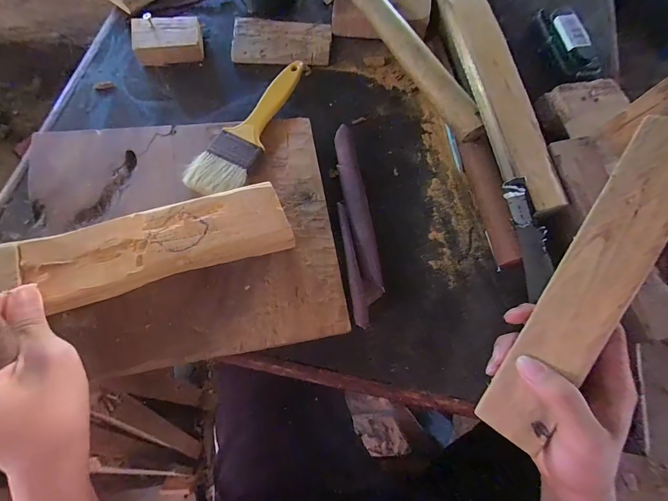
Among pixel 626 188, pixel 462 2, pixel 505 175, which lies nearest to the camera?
pixel 626 188

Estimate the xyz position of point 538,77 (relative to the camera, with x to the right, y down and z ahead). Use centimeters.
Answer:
(24.8, -20.9, 41.1)

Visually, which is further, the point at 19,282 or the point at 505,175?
the point at 505,175

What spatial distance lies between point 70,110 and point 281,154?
23.9 centimetres

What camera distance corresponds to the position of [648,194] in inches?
8.66

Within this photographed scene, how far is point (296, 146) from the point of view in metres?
0.33

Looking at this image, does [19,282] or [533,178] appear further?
[533,178]

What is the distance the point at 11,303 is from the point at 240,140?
208 mm

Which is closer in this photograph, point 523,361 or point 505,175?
point 523,361

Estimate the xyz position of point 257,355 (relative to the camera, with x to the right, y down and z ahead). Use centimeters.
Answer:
(-6.8, 9.2, 29.8)

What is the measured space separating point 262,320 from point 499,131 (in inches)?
10.74

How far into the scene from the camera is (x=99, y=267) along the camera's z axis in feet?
0.82

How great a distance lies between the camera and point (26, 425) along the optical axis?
0.20 meters

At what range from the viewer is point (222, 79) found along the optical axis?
15.26 inches

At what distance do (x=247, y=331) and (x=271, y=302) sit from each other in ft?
0.10

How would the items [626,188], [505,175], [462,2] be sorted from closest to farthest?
[626,188] → [505,175] → [462,2]

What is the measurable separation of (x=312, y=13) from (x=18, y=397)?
46.4 centimetres

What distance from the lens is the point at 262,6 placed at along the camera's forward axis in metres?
0.40

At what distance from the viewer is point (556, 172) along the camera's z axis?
0.32m

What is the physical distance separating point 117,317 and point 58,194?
13.2 cm

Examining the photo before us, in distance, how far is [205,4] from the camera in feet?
1.34

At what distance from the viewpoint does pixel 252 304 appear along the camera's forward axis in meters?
0.29

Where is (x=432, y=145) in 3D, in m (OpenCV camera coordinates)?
(0.107, -0.114, 0.368)
